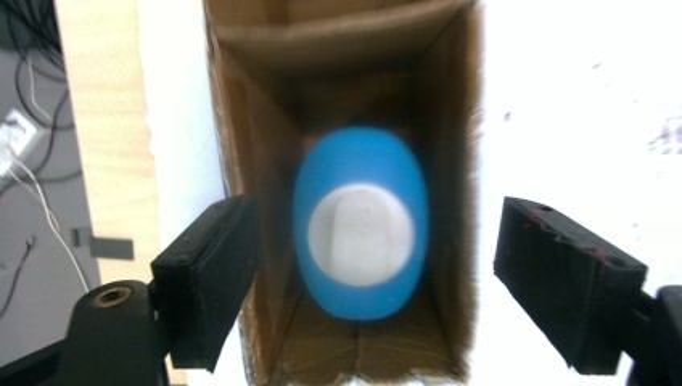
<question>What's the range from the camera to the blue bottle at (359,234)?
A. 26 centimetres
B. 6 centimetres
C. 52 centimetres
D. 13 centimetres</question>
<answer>D</answer>
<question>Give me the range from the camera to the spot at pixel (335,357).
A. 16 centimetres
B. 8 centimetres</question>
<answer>A</answer>
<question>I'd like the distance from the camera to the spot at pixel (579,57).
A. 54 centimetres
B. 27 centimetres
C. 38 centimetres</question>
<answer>B</answer>
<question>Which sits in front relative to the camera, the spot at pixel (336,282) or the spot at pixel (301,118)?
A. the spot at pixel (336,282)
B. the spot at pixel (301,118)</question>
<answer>A</answer>
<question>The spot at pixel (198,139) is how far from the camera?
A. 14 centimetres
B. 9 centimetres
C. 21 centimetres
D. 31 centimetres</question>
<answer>D</answer>
